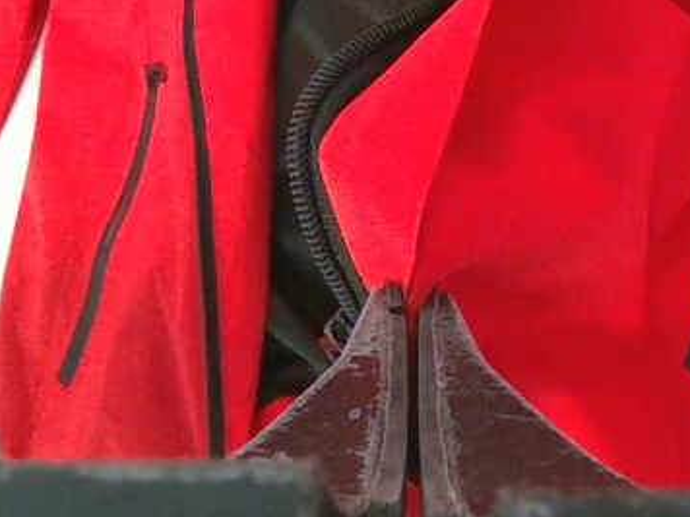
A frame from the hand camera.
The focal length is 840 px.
Please compare pixel <689, 153> and pixel <495, 196> and say which is nearer to the camera.
pixel <495, 196>

How much is the distance from pixel <689, 153> to pixel <495, 196>? A rough figure will do.
9 cm

Pixel <353, 359> vs pixel <10, 208>: is the first one farther from the camera? True or false?
false

distance pixel <353, 359> and pixel <97, 328>
A rough figure will do.
34 cm

which one closer to camera, pixel <406, 341> or pixel <491, 146>?
pixel <406, 341>

How far off is pixel <10, 208> from pixel <491, 146>? A rough figure will do.
47 cm

